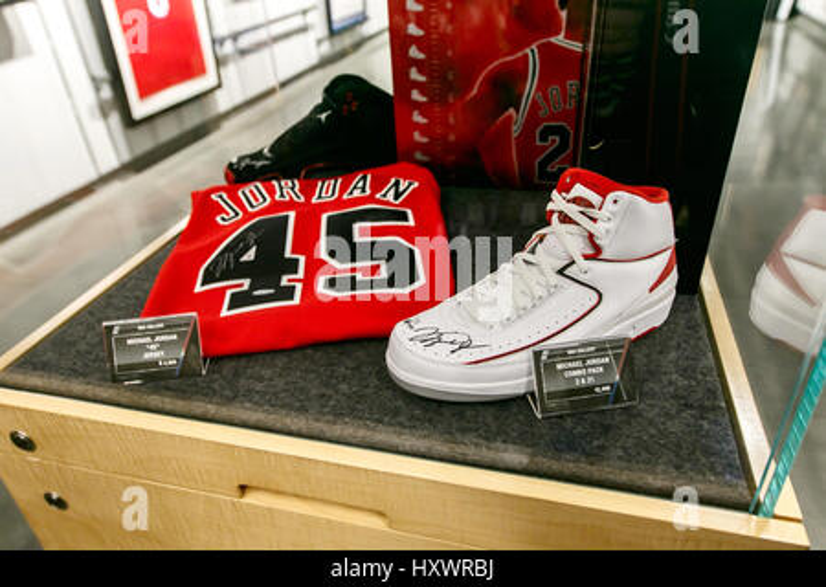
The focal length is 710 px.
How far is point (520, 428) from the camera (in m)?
0.677
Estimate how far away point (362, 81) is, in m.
1.157
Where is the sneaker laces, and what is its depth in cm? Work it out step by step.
Position in the image: (535, 263)
Endpoints: (476, 320), (595, 208)
Size in pixels = √((595 - 476)² + (320 - 208)²) = 163 px
True size ≈ 16.7 cm
Distance = focal length · true size / size in pixels = 710 · 16.7 / 163 = 72.7 cm
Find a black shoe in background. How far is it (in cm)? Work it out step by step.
Position in the image: (327, 138)
Endpoints: (228, 182), (391, 109)
Size in pixels = √((391 - 228)² + (182 - 109)²) = 179 px
True size ≈ 28.8 cm
Distance = focal length · true size / size in pixels = 710 · 28.8 / 179 = 114.2 cm
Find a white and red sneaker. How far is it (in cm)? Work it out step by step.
Position in the image: (546, 294)
Endpoints: (402, 386), (670, 213)
Size in pixels = √((670 - 402)² + (386 - 213)²) = 319 px
True size ≈ 31.6 cm
Distance = focal length · true size / size in pixels = 710 · 31.6 / 319 = 70.3 cm
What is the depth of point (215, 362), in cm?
77.3
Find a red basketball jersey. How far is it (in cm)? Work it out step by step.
Position in the image: (309, 259)
Endpoints: (151, 292), (445, 233)
Size in pixels = √((445 - 151)² + (292 - 233)²) = 300 px
True size ≈ 36.3 cm
Distance = focal length · true size / size in pixels = 710 · 36.3 / 300 = 85.9 cm
